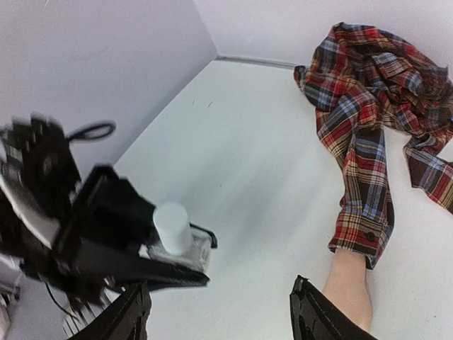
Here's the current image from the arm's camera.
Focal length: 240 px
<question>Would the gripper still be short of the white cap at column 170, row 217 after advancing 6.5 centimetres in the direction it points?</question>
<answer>No.</answer>
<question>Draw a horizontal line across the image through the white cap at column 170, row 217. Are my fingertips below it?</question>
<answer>Yes.</answer>
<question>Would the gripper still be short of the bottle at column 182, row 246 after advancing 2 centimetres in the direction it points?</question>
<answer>Yes.</answer>
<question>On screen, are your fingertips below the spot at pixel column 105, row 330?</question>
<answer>No.</answer>
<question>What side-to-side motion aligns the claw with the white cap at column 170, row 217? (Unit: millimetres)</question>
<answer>Approximately 27 millimetres to the left.</answer>
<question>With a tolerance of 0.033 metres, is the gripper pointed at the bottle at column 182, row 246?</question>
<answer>Yes.</answer>
